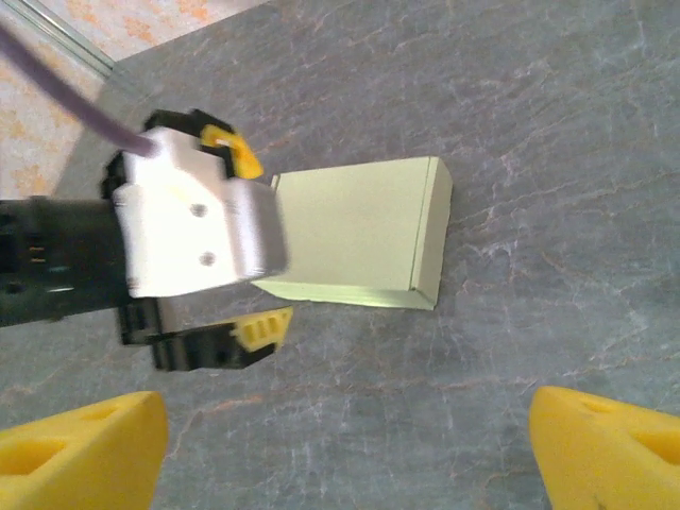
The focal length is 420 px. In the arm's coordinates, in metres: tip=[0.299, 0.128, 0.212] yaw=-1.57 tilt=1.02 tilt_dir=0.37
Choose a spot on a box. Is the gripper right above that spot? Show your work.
Box: pixel (361, 227)
Spot straight below the gripper: (510, 438)
Error right in the picture ≈ -0.072 m
Error up in the picture ≈ 0.140 m
Picture right, in the arm's axes = (cos(yaw), sin(yaw)) = (cos(-1.57), sin(-1.57)) = (0.001, -1.000)
Picture up, in the arm's axes = (-sin(yaw), cos(yaw)) = (1.000, 0.001)
Move = error right × picture right + error up × picture up = -0.072 × (0.001, -1.000) + 0.140 × (1.000, 0.001) = (0.140, 0.072) m
Goal = tip + move = (0.299, 0.128) + (0.140, 0.072) = (0.439, 0.200) m
Distance to move = √(0.140² + 0.072²) = 0.157 m
Lined up (within 0.02 m)? 0.157 ≥ 0.02, so no
